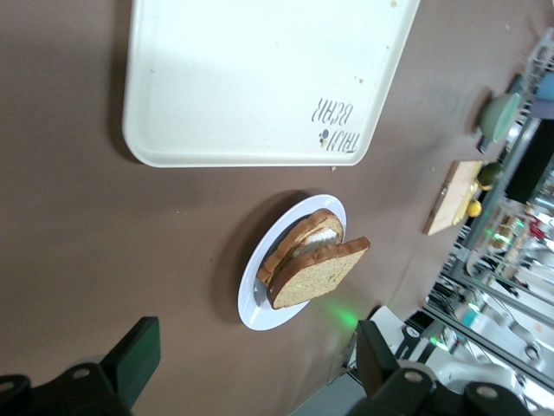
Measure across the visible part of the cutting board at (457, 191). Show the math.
True size ≈ 23.3 cm
Opposite edges: (440, 229), (471, 160)
Size in the image = √((471 − 440)² + (229 − 160)²) = 76 px
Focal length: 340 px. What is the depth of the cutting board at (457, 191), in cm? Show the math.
Distance = focal length × true size / size in the image = 340 × 23.3 / 76 = 104.2 cm
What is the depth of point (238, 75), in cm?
31.3
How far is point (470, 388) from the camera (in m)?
0.10
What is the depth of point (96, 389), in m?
0.10
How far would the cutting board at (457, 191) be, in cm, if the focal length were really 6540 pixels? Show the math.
Distance = focal length × true size / size in the image = 6540 × 23.3 / 76 = 2005.0 cm
